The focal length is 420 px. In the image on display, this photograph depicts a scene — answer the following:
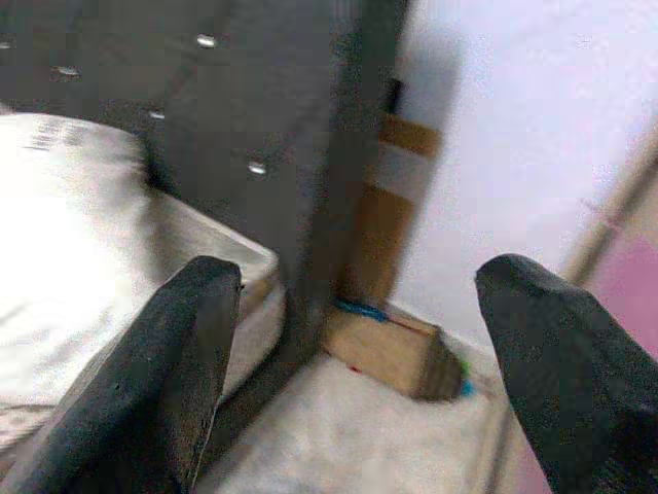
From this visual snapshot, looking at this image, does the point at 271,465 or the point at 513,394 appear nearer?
the point at 513,394

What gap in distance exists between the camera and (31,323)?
44.9 cm

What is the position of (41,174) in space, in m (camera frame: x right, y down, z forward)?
(-0.402, -0.099, 0.586)

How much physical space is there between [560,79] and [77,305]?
935mm

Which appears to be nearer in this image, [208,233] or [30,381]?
[30,381]

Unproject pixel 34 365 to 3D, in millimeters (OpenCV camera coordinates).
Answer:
(-318, 130, 453)

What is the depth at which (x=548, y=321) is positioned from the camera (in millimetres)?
74

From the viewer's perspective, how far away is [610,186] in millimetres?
878

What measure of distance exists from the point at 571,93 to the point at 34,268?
0.966 meters

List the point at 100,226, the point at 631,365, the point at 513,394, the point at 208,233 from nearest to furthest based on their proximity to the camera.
the point at 631,365 < the point at 513,394 < the point at 100,226 < the point at 208,233

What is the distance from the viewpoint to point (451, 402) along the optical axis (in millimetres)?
1118

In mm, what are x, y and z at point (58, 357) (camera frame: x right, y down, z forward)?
(-296, 123, 459)

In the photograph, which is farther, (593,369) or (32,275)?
(32,275)

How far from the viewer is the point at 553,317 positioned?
2.87 inches

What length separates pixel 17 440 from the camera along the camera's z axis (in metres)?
0.454

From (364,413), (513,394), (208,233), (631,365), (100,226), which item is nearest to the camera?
(631,365)

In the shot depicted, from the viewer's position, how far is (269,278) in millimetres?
770

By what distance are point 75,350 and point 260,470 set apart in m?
0.551

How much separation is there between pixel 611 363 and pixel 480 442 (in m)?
1.110

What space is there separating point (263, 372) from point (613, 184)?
0.820 m

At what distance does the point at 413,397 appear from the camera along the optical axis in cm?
108.0

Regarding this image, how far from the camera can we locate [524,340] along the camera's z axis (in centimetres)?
8.2

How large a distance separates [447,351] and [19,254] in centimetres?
103.1
